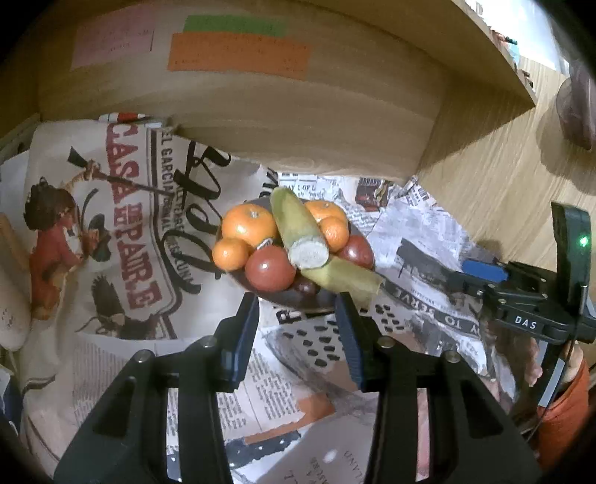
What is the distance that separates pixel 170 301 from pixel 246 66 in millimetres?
317

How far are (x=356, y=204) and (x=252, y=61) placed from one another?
1.027 feet

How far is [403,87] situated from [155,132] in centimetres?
41.5

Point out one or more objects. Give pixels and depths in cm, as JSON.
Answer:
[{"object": "small dark fruit", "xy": [304, 287], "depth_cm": 22.3}, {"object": "dark plate", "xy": [320, 300], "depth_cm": 21.6}, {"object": "newspaper-covered bench", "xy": [417, 238], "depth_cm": 36.9}]

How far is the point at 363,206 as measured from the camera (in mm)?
427

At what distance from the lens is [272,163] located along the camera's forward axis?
374 mm

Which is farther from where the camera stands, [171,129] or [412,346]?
[171,129]

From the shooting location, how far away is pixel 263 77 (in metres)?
0.271

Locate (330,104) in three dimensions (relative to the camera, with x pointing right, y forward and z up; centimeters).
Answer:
(5.5, 33.0, 22.5)

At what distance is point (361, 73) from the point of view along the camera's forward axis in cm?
30.0

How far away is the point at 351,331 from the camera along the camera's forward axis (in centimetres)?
8.6

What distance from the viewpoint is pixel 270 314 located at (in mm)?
211

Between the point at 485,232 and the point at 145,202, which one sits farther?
the point at 485,232

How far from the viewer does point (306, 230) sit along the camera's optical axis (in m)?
0.196

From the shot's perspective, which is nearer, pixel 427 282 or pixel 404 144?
pixel 427 282

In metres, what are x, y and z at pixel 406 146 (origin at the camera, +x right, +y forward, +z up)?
(0.232, 0.422, 0.201)

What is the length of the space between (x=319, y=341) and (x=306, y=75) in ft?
1.178

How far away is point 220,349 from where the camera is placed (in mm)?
73
